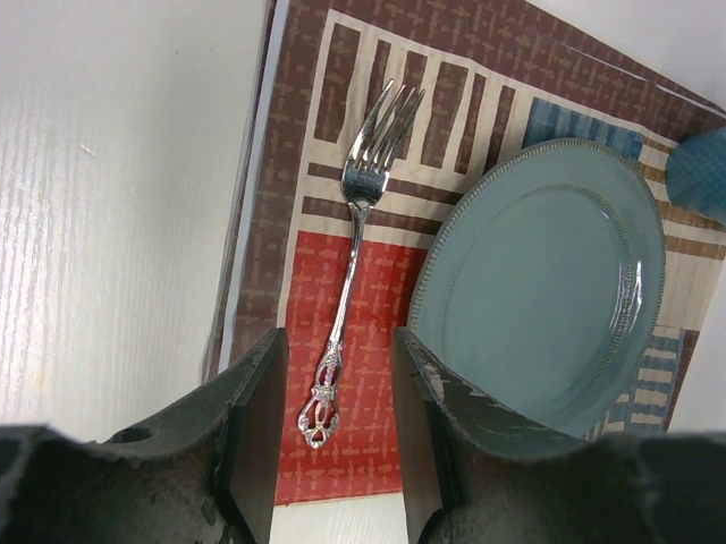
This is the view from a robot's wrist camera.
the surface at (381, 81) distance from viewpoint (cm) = 25
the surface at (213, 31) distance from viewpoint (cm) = 21
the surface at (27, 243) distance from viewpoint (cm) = 20
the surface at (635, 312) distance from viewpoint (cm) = 37
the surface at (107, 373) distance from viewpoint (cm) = 23
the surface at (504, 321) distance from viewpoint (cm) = 32
